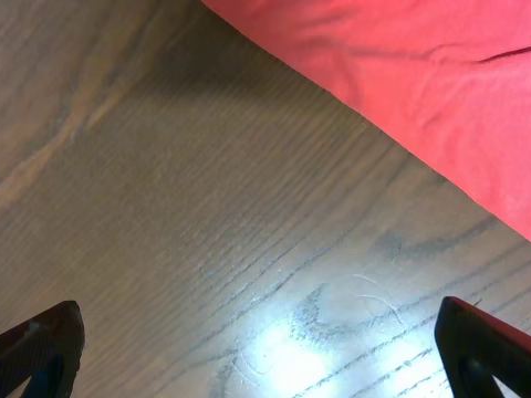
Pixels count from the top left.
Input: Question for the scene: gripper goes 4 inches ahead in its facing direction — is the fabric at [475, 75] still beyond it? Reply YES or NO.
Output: YES.
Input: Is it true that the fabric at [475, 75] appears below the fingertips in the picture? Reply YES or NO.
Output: NO.
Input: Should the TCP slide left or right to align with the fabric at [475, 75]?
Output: I'd say right.
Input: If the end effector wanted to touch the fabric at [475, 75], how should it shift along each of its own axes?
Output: It's 5.1 inches right, 1.9 inches up and 5.9 inches forward.
